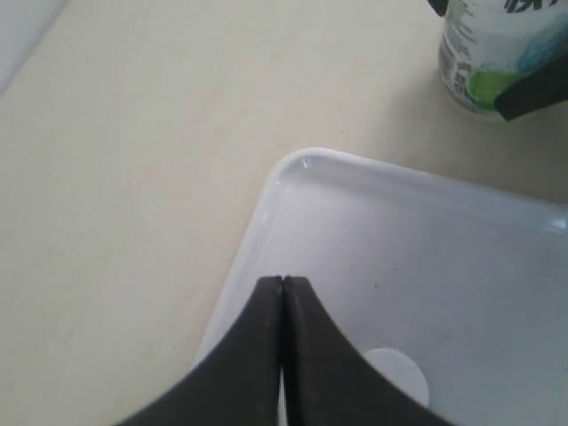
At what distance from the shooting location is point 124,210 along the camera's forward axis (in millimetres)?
319

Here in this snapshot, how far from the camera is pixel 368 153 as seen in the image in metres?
0.286

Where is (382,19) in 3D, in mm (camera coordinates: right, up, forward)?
(72, 126, 318)

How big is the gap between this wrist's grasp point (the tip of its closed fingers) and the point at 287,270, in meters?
0.154

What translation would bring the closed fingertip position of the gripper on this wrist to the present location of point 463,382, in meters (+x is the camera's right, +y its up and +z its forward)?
(0.091, -0.065, 0.106)

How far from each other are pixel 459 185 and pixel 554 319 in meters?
0.083

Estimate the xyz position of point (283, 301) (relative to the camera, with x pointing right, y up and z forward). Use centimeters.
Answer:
(0.0, -2.5, 10.0)

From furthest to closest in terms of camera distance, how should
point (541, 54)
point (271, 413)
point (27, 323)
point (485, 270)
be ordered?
1. point (27, 323)
2. point (485, 270)
3. point (541, 54)
4. point (271, 413)

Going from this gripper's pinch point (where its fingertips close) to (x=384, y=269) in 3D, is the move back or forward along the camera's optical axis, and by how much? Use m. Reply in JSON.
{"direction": "forward", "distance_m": 0.137}

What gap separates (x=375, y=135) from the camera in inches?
11.36

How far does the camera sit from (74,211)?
0.332 meters

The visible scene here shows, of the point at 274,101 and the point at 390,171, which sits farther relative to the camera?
the point at 274,101

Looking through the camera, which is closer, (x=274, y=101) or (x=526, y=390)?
(x=526, y=390)

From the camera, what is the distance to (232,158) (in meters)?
0.312

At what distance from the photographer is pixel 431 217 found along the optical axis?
259 millimetres

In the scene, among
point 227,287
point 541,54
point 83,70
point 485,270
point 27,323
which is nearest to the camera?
point 541,54

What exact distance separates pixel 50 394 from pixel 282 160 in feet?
0.704

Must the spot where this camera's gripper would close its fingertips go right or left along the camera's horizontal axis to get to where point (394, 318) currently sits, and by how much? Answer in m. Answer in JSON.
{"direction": "right", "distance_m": 0.061}

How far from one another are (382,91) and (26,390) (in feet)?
1.017

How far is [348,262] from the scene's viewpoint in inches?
10.40

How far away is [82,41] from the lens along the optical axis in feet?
1.292

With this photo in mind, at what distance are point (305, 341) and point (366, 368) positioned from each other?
0.51 inches

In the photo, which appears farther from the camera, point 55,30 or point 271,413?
point 55,30

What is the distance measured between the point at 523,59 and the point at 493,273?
11.2cm

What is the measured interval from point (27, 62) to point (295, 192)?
294 mm

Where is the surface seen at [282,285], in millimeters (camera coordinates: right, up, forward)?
(0, -23, 109)

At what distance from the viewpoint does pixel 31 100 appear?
38.6 cm
